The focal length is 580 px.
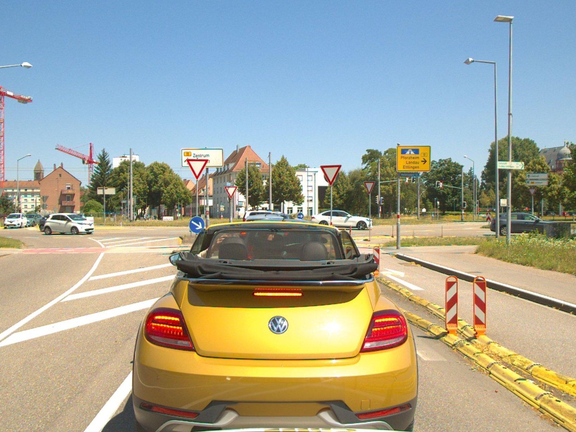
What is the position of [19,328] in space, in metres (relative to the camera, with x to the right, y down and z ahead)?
(-3.73, 1.49, 8.03)

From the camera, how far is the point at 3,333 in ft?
25.3

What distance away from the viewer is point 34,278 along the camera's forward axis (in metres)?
14.7

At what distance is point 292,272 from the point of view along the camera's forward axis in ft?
12.0

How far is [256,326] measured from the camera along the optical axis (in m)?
3.27

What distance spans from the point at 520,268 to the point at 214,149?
14295 millimetres

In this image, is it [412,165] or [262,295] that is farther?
[412,165]

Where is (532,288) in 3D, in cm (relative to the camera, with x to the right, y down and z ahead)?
(484, 136, 1160)

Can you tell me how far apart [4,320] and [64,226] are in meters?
36.9

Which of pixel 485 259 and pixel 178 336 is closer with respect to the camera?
pixel 178 336

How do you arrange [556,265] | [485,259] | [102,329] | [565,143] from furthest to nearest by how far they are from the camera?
1. [565,143]
2. [485,259]
3. [556,265]
4. [102,329]

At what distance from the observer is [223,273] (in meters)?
3.64

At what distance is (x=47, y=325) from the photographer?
8239 mm

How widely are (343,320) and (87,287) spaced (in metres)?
10.4

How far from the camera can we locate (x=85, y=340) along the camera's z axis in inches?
276

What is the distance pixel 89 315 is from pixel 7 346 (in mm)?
1991

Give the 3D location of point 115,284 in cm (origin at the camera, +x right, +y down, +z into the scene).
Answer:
(-384, 146, 1289)

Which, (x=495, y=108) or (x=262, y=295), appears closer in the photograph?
(x=262, y=295)

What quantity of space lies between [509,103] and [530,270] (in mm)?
8262

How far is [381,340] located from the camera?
3.43m

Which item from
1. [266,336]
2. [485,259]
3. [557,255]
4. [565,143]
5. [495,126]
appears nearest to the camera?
[266,336]

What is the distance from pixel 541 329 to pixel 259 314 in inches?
237

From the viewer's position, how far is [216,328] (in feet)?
10.7
